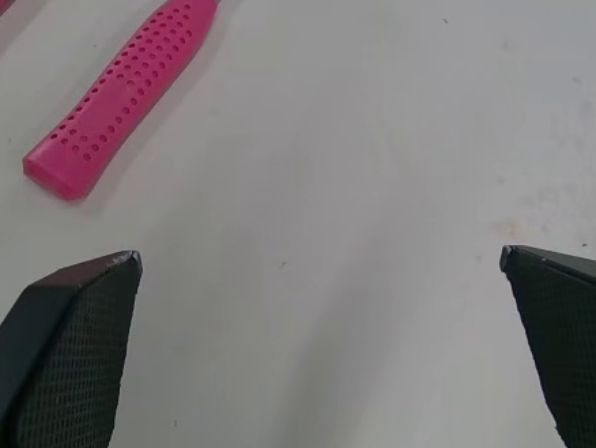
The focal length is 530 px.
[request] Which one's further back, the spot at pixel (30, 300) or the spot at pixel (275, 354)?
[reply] spot at pixel (275, 354)
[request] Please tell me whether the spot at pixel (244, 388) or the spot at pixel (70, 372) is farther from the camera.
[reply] spot at pixel (244, 388)
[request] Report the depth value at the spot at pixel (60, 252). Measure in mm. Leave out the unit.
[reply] 169
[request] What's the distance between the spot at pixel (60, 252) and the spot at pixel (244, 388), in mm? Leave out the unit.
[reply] 74
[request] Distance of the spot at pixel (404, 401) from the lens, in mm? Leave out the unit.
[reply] 182
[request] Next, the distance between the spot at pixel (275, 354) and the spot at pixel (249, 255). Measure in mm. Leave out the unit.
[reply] 35
